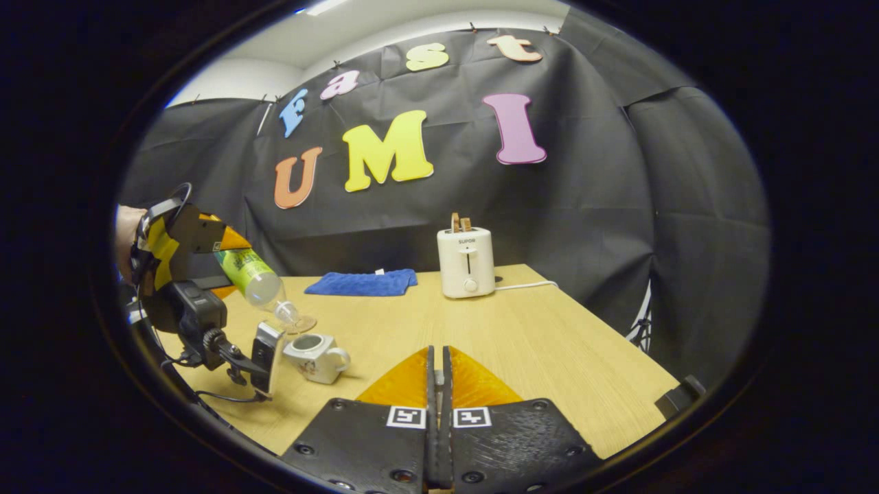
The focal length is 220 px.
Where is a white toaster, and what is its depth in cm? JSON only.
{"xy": [465, 245], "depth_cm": 46.8}
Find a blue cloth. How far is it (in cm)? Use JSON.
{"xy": [367, 285], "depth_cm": 62.4}
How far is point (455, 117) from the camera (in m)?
0.62
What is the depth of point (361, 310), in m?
0.47
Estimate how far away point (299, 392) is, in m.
0.17
